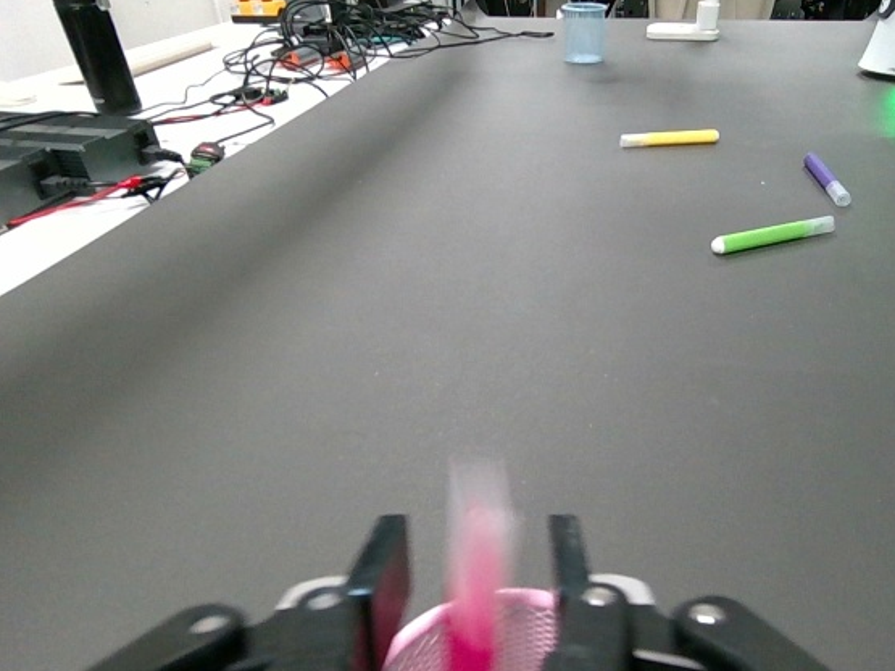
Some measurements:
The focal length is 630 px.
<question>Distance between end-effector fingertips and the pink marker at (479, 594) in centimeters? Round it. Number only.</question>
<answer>2</answer>
